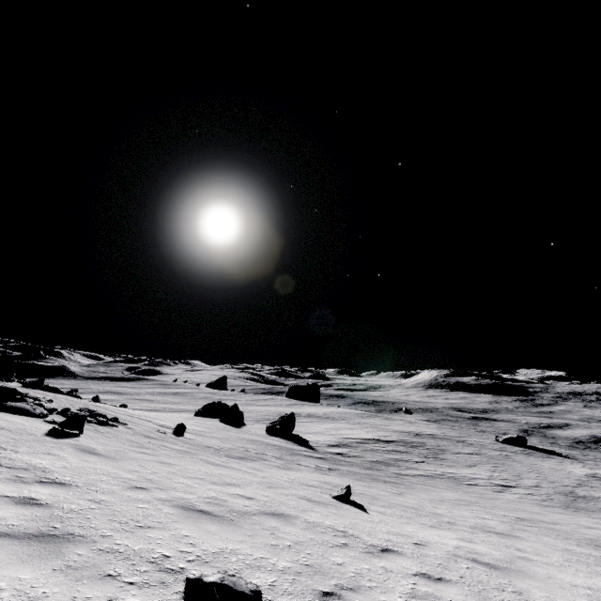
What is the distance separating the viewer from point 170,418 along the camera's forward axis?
24.1 meters

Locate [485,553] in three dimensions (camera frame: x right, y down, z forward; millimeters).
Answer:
(4238, 5813, 6902)

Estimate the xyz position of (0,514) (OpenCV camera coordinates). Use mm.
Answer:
(-3430, 2442, 3436)

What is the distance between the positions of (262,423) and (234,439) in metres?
18.2

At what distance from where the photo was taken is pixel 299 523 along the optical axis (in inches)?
239

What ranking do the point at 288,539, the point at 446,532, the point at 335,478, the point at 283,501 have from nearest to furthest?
the point at 288,539
the point at 283,501
the point at 446,532
the point at 335,478

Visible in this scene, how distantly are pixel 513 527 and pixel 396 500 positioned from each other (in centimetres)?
382

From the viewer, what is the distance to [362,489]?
40.2 ft

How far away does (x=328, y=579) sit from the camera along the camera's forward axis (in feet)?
12.7

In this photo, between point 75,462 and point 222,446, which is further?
point 222,446

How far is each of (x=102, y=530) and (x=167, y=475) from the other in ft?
12.8

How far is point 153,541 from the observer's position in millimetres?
3738

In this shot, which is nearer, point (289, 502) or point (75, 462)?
point (75, 462)

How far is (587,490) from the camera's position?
18406 millimetres

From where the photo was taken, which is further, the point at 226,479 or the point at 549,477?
the point at 549,477

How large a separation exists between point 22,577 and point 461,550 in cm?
799

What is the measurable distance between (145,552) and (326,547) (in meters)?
3.08

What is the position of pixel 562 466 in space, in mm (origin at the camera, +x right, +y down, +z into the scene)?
(22397, 14194, 25734)

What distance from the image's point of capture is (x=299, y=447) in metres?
22.0

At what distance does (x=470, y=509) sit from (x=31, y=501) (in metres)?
14.4

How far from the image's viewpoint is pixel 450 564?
557 cm

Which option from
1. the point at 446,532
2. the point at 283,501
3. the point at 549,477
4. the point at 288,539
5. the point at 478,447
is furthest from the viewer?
the point at 478,447

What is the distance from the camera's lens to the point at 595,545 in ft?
31.7
